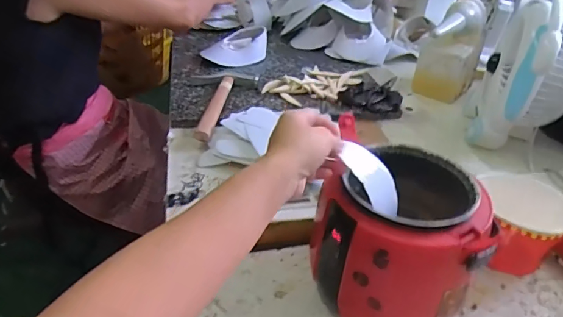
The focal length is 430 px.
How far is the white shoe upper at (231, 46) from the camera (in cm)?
104.5
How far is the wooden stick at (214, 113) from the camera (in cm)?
80.5
